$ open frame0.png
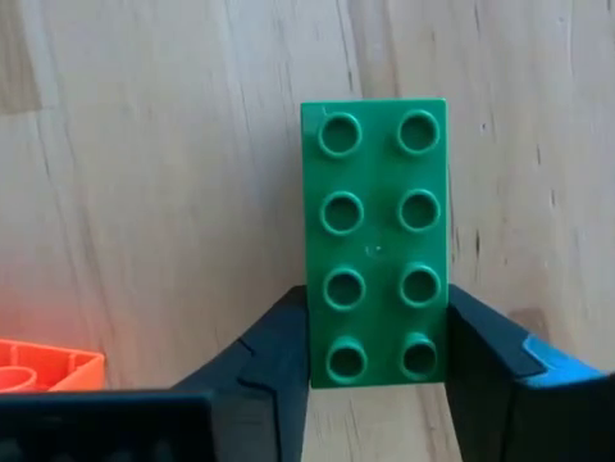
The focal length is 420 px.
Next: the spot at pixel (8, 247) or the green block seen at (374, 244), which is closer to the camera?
green block seen at (374, 244)
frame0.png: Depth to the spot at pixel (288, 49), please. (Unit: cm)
10.5
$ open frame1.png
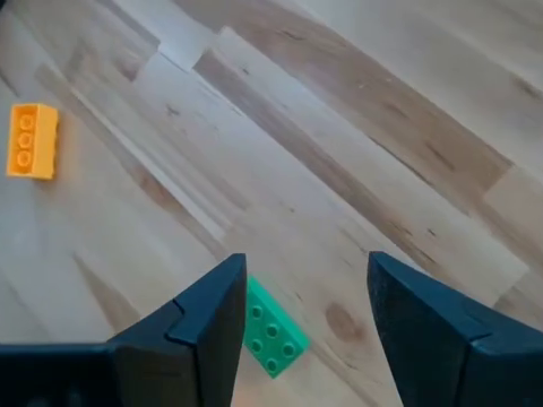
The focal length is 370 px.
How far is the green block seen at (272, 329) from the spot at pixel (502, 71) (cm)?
22.8
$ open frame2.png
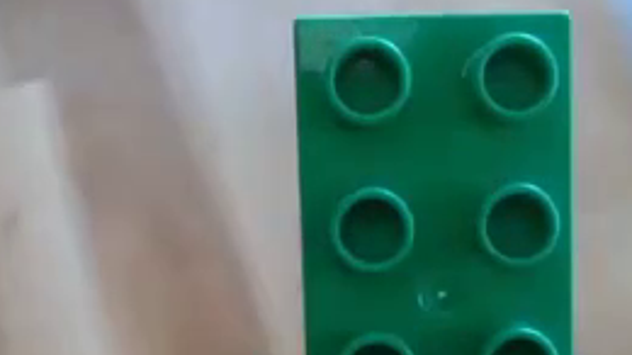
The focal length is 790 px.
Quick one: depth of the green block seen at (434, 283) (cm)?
8.7
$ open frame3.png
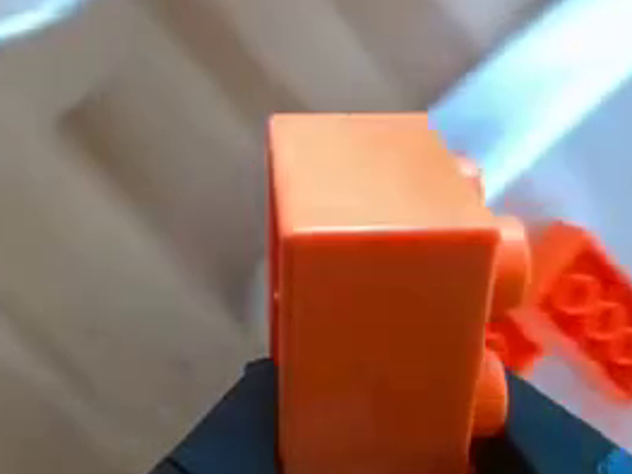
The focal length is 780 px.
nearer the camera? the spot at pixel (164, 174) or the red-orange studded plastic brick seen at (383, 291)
red-orange studded plastic brick seen at (383, 291)
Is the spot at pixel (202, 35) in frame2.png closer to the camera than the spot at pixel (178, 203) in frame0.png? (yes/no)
No
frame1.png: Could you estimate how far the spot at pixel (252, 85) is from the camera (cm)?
28.7
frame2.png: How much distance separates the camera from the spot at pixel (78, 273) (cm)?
22.3
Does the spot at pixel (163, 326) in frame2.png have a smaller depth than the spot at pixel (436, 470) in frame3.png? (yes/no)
No
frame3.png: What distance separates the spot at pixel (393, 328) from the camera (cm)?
7.1
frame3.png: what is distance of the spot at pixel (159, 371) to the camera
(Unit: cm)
24.2
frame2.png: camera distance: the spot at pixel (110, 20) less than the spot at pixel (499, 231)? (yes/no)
No
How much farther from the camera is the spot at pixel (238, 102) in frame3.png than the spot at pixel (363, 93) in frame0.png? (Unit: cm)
13.0
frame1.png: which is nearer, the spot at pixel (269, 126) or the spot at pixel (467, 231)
spot at pixel (467, 231)
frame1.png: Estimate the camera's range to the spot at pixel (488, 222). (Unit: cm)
23.3
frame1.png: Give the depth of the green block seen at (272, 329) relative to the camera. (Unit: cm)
25.0
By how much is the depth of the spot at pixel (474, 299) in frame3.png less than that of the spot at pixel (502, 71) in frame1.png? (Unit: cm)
16.4
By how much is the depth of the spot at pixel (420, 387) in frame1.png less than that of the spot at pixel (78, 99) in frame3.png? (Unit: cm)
14.4
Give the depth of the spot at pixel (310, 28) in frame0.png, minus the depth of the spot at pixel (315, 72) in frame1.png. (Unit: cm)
-16.8
